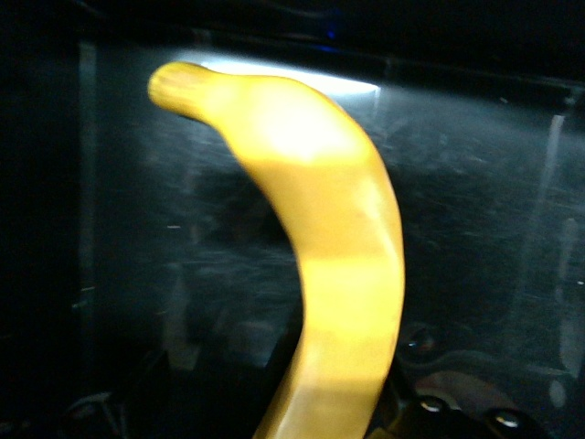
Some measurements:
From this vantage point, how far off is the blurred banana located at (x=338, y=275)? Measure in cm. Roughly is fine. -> It's 11 centimeters away.
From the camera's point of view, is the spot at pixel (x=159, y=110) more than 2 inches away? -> yes
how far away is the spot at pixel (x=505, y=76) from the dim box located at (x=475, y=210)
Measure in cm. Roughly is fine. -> roughly 5 centimeters
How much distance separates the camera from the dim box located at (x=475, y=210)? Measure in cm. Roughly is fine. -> Around 14 centimeters.
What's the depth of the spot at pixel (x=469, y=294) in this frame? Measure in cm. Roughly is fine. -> Estimated at 15 centimeters.
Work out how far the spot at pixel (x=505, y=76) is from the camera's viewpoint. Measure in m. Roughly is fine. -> Roughly 0.12 meters.
